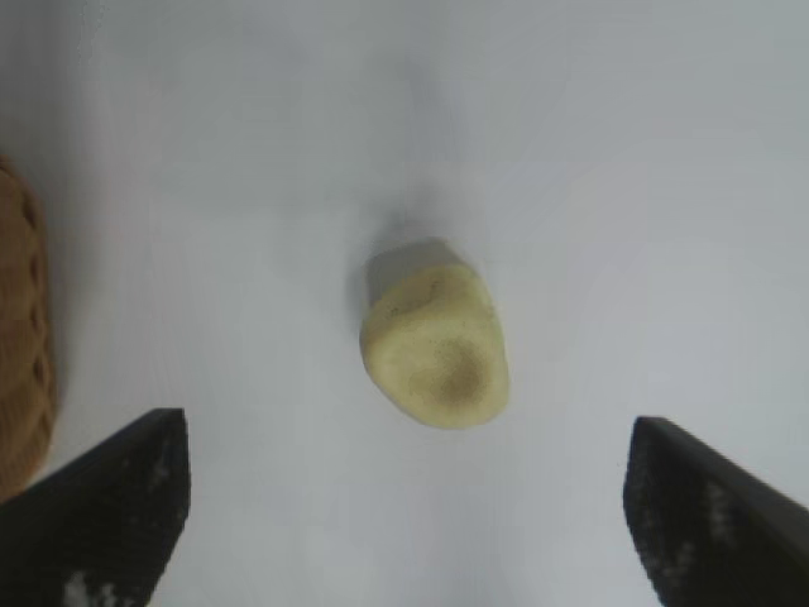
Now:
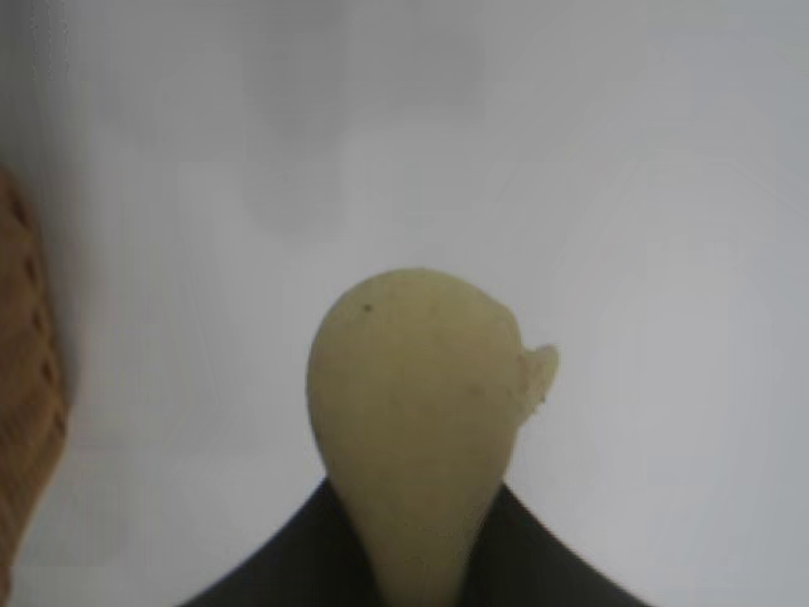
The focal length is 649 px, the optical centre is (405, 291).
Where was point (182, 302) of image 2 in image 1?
[168, 308]
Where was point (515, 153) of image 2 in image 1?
[488, 156]
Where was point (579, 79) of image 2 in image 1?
[547, 84]
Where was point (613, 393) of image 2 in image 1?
[592, 394]
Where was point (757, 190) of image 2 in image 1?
[720, 188]
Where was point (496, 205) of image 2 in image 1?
[472, 206]
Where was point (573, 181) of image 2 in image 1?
[545, 182]
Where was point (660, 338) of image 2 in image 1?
[635, 336]
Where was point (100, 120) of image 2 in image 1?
[93, 130]
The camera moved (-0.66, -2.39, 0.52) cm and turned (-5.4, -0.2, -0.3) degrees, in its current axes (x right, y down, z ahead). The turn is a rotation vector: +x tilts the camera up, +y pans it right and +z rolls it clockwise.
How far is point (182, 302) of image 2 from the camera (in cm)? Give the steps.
In image 1: (168, 308)
Lens distortion: small
Without the rotation = (168, 308) rotated by (5.4, 0.2, 0.3) degrees = (170, 246)
Shift in y = 246 - 302 = -56 px
Pixels from centre = 246 - 291 = -45 px
Depth = (focal length * move down - pixels from centre * move ahead) / shift = (649 * (-2.39) - (-45) * 0.52) / (-56) = (-1551.11 - (-23.4)) / (-56) = -1527.71 / (-56) = 27.3 cm
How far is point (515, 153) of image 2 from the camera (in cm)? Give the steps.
In image 1: (488, 156)
Lens distortion: small
Without the rotation = (488, 156) rotated by (5.4, 0.2, 0.3) degrees = (493, 91)
Shift in y = 91 - 153 = -62 px
Pixels from centre = 91 - 291 = -200 px
Depth = (focal length * move down - pixels from centre * move ahead) / shift = (649 * (-2.39) - (-200) * 0.52) / (-62) = (-1551.11 - (-104)) / (-62) = -1447.11 / (-62) = 23.3 cm
